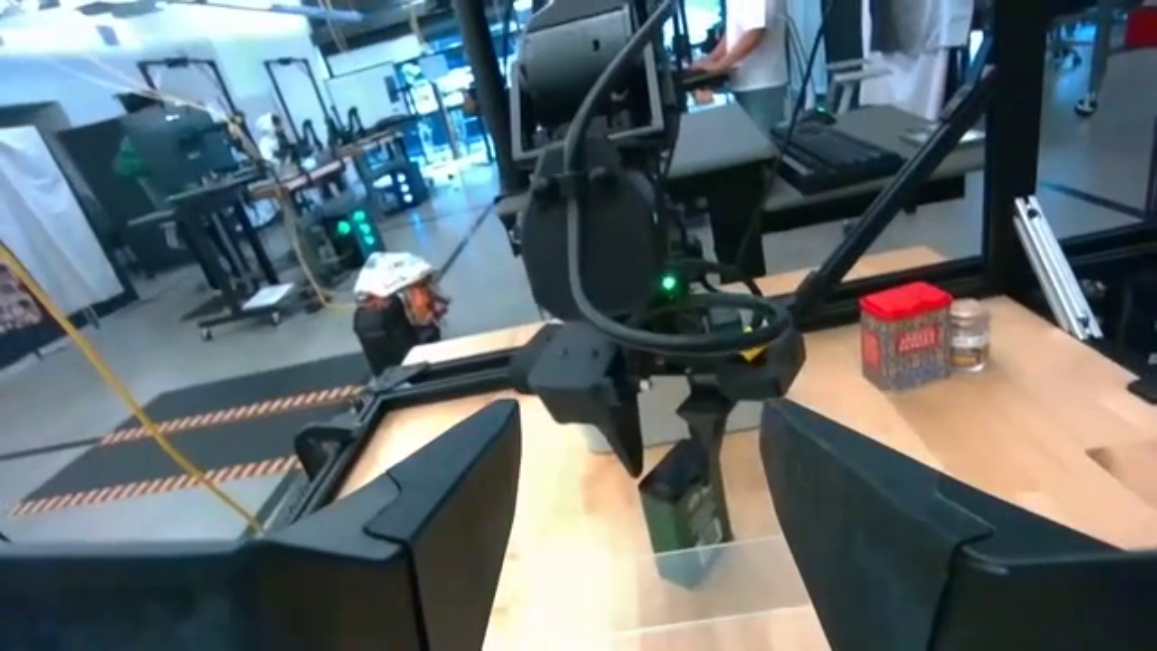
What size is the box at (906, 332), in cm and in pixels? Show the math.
Physical size ≈ 9.2 cm
Opposite edges: (906, 284), (906, 387)
Apparent size = 387 − 284 = 103 px
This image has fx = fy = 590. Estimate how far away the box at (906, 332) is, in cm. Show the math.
Distance = focal length × physical size / apparent size = 590 × 9.2 / 103 = 52.7 cm
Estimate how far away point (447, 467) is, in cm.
7.8
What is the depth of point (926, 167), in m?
0.58
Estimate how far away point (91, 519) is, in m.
2.33
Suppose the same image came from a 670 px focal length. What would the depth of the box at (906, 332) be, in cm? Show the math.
Distance = focal length × physical size / apparent size = 670 × 9.2 / 103 = 59.8 cm
